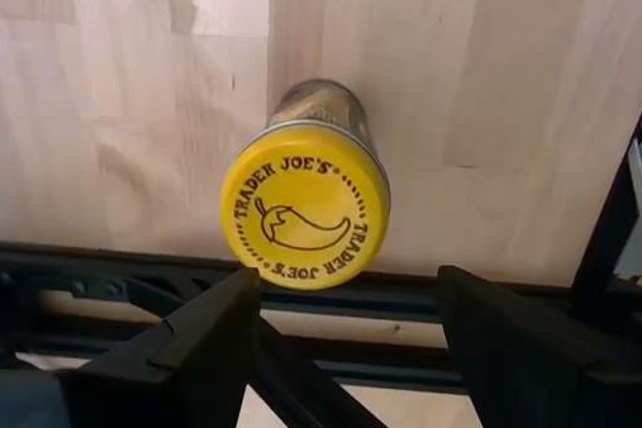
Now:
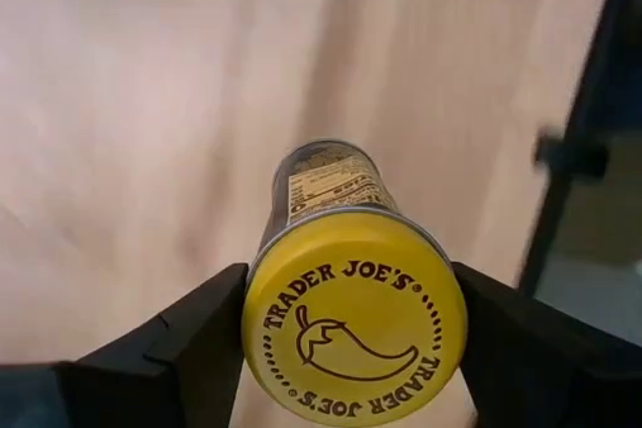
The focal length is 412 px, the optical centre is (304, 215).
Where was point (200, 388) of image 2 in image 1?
on the gripper
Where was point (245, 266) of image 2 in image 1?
on the gripper
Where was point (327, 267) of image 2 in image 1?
moved
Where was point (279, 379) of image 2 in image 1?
moved
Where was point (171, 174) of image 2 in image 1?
out of view
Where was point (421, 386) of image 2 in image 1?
moved
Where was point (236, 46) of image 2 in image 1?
out of view
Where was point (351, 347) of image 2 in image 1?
moved
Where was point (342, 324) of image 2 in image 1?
moved
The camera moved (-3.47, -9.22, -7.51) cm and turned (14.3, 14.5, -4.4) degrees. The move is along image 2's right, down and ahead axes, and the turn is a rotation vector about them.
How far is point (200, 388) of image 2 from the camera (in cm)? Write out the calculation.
In image 1: it moves with the camera, so can't triangulate
Depth ≈ 7.0 cm
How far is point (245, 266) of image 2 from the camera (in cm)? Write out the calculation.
In image 1: it moves with the camera, so can't triangulate
Depth ≈ 10.3 cm
